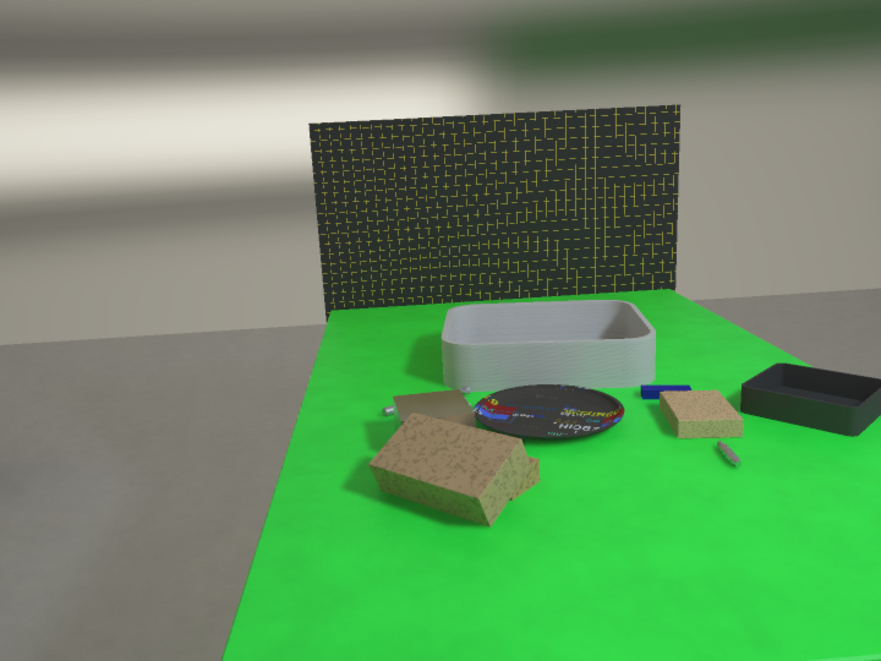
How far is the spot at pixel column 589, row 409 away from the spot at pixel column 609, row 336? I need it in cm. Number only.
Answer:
31.1
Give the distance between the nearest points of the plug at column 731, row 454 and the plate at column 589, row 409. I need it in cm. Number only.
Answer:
10.1
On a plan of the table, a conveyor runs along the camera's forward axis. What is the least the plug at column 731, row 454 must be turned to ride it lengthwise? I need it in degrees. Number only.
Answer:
1
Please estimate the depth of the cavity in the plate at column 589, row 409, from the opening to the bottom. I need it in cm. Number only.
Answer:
0.9
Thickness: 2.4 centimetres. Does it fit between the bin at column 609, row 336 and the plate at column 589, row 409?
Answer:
no
